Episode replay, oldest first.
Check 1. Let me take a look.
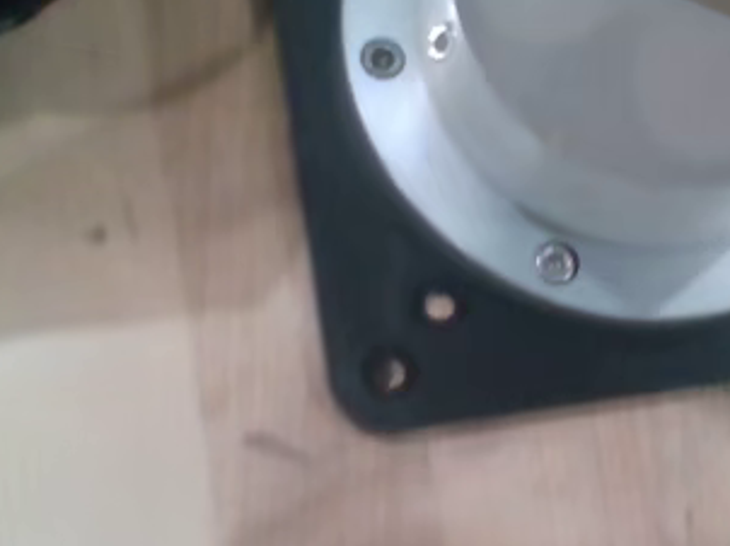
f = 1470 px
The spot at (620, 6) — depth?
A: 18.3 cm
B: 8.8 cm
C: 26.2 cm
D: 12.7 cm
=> A
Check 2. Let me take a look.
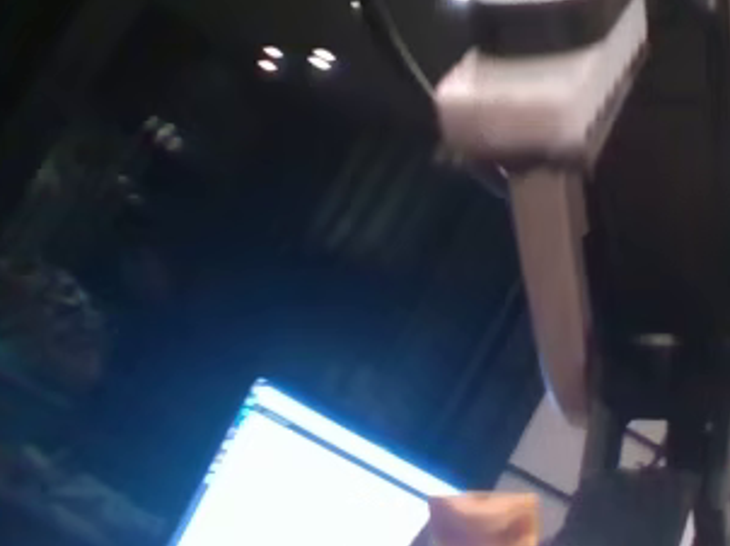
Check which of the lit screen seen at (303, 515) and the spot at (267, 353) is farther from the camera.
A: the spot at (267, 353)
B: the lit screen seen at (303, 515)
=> A
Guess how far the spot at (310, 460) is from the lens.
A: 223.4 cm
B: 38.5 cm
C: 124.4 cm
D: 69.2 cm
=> A
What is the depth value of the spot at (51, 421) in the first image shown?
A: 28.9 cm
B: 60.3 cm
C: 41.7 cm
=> A
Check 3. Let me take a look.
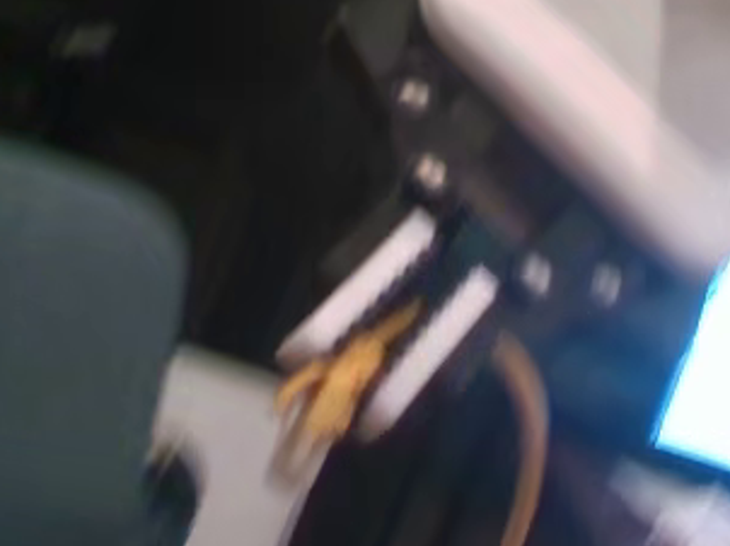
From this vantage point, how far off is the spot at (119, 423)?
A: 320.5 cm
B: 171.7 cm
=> B
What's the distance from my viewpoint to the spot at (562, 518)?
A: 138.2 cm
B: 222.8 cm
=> B
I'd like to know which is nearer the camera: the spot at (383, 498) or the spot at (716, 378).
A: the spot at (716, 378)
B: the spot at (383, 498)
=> A
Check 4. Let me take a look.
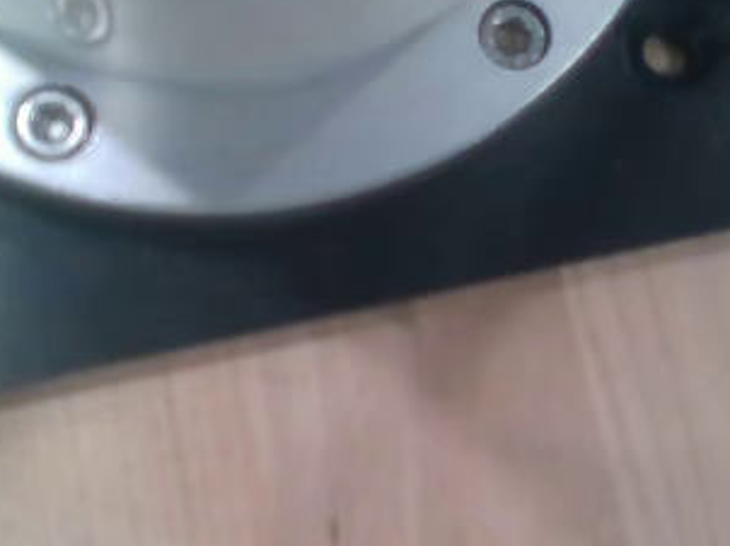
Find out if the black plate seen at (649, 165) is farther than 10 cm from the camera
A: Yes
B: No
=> A
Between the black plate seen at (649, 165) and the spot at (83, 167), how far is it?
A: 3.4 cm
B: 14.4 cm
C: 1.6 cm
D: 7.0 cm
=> D
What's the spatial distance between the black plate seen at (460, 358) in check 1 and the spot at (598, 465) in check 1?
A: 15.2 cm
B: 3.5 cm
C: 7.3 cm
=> B
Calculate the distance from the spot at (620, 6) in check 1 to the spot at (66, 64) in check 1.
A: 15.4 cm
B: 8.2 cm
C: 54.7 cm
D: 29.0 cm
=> A
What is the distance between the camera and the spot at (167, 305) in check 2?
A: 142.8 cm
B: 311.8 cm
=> B
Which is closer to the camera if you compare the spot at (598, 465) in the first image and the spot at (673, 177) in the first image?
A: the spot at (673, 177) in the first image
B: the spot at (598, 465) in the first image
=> A
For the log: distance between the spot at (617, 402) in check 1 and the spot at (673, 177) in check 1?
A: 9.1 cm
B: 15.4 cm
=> A
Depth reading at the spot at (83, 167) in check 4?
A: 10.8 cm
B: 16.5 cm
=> B
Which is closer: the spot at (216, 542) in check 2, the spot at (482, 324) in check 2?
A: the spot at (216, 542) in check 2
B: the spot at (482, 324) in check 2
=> A
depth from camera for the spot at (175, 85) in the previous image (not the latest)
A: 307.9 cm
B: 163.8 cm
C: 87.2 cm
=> A
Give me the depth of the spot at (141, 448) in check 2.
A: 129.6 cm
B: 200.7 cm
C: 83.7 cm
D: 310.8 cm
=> D
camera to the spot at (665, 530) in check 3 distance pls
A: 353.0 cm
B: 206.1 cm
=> B
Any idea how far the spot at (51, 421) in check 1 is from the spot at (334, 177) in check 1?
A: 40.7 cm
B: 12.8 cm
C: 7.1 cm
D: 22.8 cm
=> C
